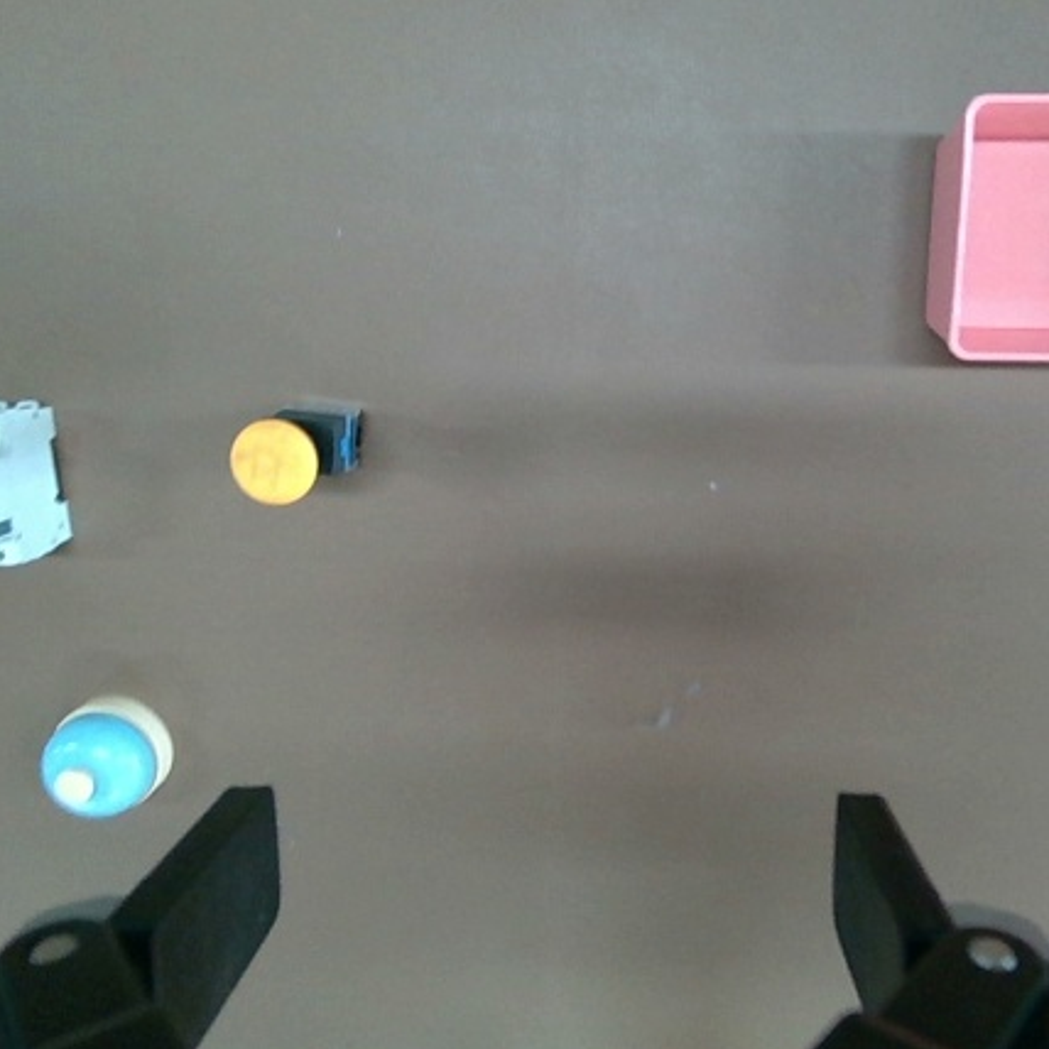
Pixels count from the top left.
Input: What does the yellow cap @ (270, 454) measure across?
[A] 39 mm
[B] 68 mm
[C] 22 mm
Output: A
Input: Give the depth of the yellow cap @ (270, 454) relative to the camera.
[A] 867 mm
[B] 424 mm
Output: B
